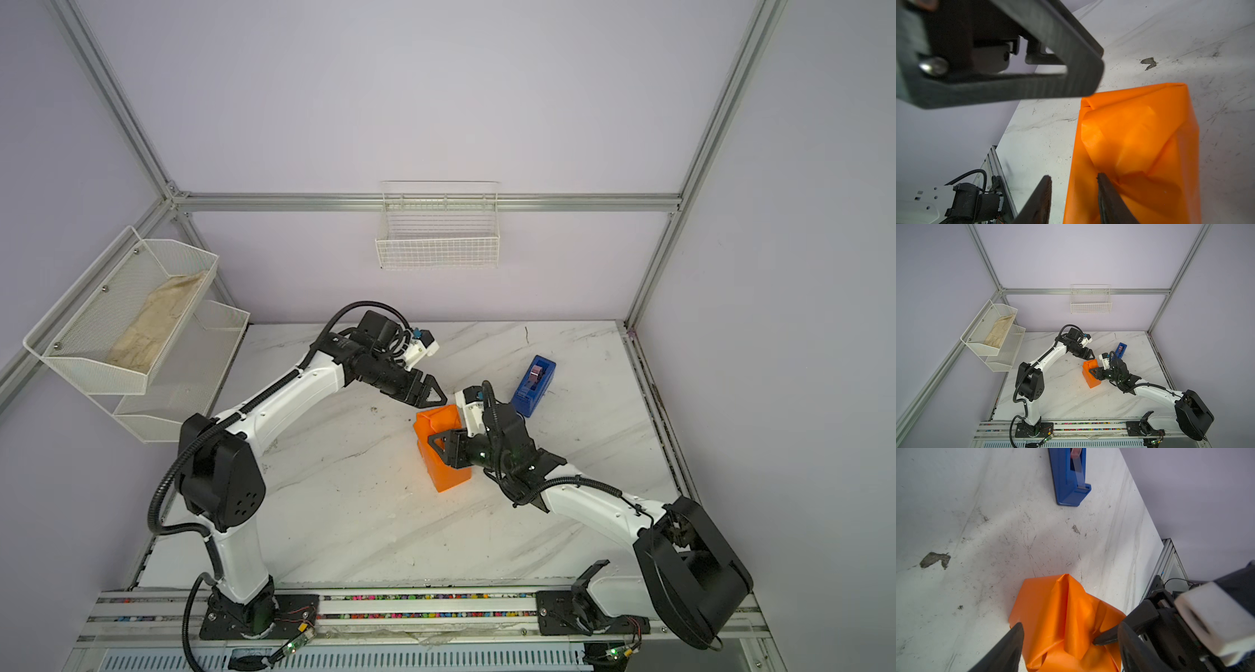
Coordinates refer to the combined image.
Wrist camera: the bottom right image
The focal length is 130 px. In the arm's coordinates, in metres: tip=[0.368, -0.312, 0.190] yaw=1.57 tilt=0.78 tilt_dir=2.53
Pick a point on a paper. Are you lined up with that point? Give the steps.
Paper: pixel (1051, 603)
Spot straight below the gripper: (1051, 617)
Gap right in the picture ≈ 0.001 m
Gap up in the picture ≈ 0.012 m
Picture right, in the arm's axes = (cos(yaw), sin(yaw)) = (cos(1.57), sin(1.57)) = (0.001, 1.000)
Picture up, in the arm's axes = (-sin(yaw), cos(yaw)) = (-1.000, 0.001)
Move = gap right × picture right + gap up × picture up = 0.001 × (0.001, 1.000) + 0.012 × (-1.000, 0.001) = (-0.012, 0.001) m
Target = tip + move = (0.368, -0.312) + (-0.012, 0.001) = (0.356, -0.311) m
Distance to move = √((-0.012)² + 0.001²) = 0.012 m
Lined up (within 0.02 m)? 0.012 < 0.02, so yes
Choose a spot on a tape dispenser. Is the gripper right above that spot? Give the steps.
Tape dispenser: pixel (1069, 483)
Spot straight below the gripper: (1051, 617)
Gap right in the picture ≈ 0.062 m
Gap up in the picture ≈ 0.216 m
Picture right, in the arm's axes = (cos(yaw), sin(yaw)) = (cos(1.57), sin(1.57)) = (0.001, 1.000)
Picture up, in the arm's axes = (-sin(yaw), cos(yaw)) = (-1.000, 0.001)
Move = gap right × picture right + gap up × picture up = 0.062 × (0.001, 1.000) + 0.216 × (-1.000, 0.001) = (-0.216, 0.062) m
Target = tip + move = (0.368, -0.312) + (-0.216, 0.062) = (0.152, -0.250) m
Distance to move = √((-0.216)² + 0.062²) = 0.225 m
Lined up (within 0.02 m)? 0.225 ≥ 0.02, so no
